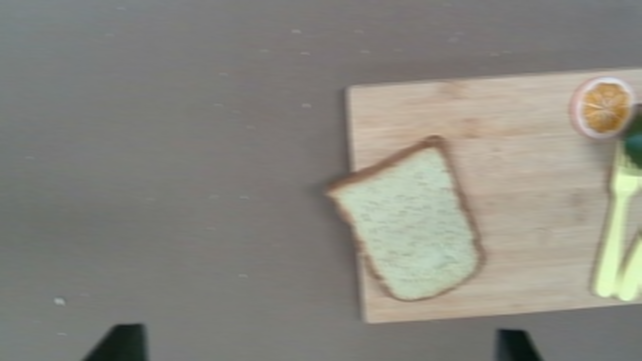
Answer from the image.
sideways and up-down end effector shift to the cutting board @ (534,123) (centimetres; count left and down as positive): (-17.0, -1.6)
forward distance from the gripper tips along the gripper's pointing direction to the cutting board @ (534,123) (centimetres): 39.0
